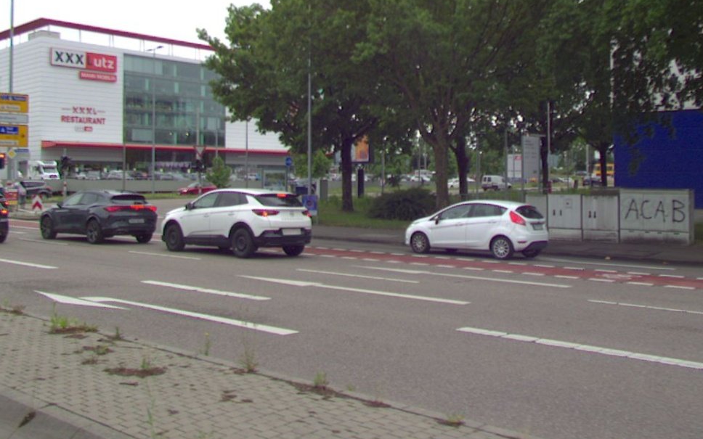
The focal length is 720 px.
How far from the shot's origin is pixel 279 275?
13.4 meters

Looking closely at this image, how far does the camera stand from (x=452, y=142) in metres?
27.3

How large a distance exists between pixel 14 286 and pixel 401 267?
25.5ft

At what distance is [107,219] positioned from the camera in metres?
20.0

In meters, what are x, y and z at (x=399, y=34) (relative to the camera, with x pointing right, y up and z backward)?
(1.51, 5.64, -22.31)

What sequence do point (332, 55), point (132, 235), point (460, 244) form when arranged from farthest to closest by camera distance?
point (332, 55) → point (132, 235) → point (460, 244)

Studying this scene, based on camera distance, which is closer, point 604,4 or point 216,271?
point 216,271

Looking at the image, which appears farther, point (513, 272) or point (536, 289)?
point (513, 272)

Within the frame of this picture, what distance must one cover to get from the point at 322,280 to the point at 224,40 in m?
24.1

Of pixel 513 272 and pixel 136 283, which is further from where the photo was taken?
pixel 513 272

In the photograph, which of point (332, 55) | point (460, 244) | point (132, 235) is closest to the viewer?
point (460, 244)

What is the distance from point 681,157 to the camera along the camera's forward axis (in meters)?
34.6

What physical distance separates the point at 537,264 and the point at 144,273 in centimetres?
895

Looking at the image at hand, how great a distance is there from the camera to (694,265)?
58.2ft

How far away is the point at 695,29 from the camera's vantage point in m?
21.2

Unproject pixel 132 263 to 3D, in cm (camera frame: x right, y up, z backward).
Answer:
(-470, -90, -1574)

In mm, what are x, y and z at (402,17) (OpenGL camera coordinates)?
(1585, 6061, -21875)

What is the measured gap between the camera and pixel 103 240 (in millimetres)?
20516

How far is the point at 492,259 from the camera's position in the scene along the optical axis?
18.5 meters

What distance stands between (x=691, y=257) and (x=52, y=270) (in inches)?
590

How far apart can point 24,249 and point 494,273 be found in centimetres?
1240

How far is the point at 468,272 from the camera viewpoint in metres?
14.9

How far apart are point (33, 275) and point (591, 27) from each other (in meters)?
15.4
